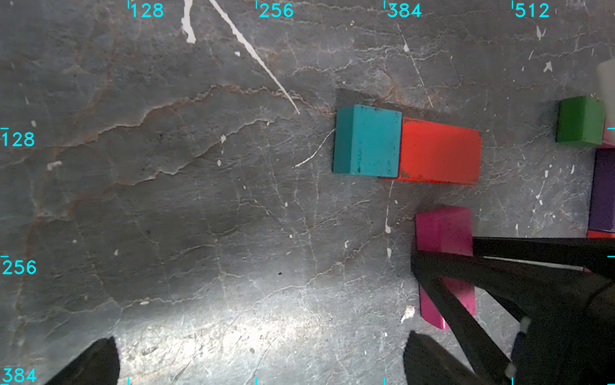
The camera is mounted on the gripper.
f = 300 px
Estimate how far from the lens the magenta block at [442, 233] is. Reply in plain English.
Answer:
Measured from the camera, the magenta block at [442, 233] is 17.9 centimeters away.
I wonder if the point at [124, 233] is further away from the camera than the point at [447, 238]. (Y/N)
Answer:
N
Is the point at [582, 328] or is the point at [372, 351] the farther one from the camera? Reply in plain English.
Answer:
Comparing the point at [372, 351] and the point at [582, 328], the more distant object is the point at [372, 351].
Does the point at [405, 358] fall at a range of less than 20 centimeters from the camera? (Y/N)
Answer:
Y
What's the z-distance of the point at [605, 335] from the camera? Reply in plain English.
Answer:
In camera coordinates, the point at [605, 335] has a depth of 10.9 centimeters.
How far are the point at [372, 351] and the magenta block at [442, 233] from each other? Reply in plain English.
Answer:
The 3D distance between the point at [372, 351] and the magenta block at [442, 233] comes to 7.3 centimeters.
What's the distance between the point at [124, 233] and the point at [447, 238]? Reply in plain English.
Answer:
distance from the point at [124, 233] to the point at [447, 238] is roughly 16.4 centimeters
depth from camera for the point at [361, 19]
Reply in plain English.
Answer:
The point at [361, 19] has a depth from the camera of 15.8 centimeters.
